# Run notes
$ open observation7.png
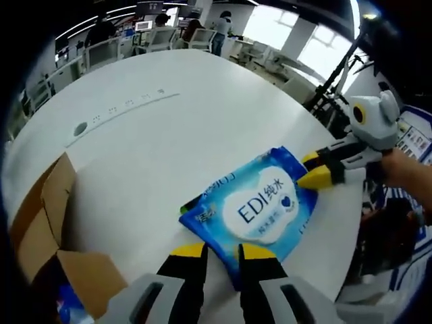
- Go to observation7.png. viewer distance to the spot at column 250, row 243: 13 centimetres
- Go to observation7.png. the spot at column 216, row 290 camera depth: 13 centimetres
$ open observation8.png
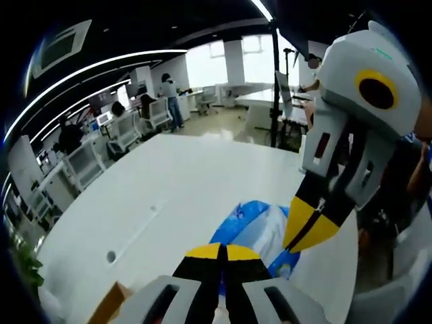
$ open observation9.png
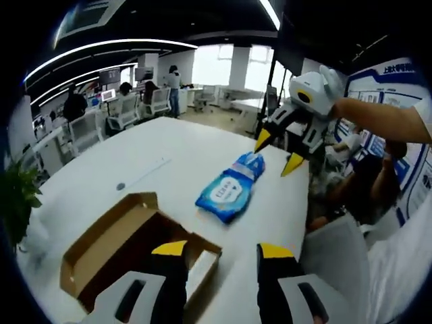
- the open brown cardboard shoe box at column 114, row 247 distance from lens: 19 centimetres
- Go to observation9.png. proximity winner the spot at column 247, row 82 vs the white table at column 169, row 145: The white table at column 169, row 145
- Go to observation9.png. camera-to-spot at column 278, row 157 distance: 70 centimetres
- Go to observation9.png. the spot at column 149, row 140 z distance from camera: 71 centimetres
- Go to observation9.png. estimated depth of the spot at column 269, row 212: 41 centimetres
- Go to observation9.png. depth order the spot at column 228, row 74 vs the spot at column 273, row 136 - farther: The spot at column 228, row 74
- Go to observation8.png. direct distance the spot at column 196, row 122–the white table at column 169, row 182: 334 centimetres
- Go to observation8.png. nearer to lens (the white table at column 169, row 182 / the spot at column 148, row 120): The white table at column 169, row 182
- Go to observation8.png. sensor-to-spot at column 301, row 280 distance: 21 centimetres
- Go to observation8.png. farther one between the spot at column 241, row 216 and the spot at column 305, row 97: The spot at column 305, row 97
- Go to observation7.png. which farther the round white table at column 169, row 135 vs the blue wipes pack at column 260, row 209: The round white table
